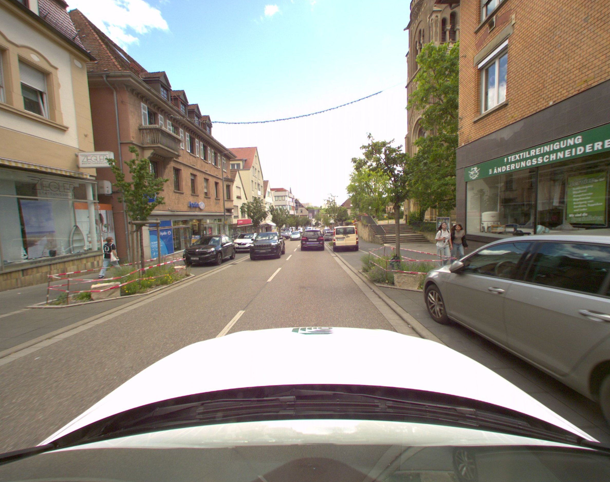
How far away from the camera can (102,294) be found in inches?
259

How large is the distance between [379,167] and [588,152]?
4612mm

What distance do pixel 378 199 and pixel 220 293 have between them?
1790 inches

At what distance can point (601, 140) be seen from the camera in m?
5.18

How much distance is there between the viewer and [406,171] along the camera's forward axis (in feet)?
24.6

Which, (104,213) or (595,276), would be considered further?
(104,213)

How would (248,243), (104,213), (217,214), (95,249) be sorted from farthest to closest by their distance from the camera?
(217,214)
(248,243)
(104,213)
(95,249)

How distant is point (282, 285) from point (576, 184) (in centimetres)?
821

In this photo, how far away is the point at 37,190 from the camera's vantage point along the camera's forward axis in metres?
10.3

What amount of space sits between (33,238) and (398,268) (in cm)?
1265

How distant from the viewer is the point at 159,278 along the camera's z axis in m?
8.28

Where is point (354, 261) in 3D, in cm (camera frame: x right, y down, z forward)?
(244, 99, 1230)

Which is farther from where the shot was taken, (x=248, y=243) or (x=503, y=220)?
(x=248, y=243)

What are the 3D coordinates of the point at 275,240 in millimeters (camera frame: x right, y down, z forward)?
(-1787, -52, 15138)

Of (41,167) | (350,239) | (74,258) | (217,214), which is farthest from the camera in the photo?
(217,214)

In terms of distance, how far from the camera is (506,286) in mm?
2537

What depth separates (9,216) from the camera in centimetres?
832

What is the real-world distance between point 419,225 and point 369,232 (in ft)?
16.8

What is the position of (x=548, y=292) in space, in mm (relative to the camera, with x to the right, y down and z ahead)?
(2094, 439, 2130)

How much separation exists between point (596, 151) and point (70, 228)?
55.3 feet

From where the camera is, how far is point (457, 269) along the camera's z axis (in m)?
3.51

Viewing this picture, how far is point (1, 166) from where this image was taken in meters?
7.61

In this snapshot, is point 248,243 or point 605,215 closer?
point 605,215
